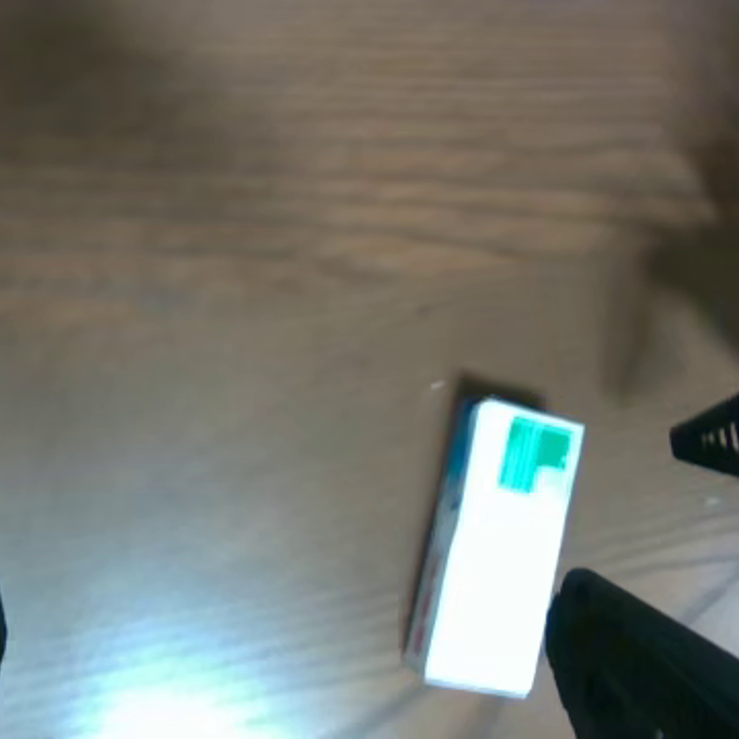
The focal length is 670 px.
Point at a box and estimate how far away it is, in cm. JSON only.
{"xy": [516, 448], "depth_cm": 29.7}
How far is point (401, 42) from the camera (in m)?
0.313
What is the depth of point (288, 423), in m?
0.291
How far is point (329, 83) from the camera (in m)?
0.301
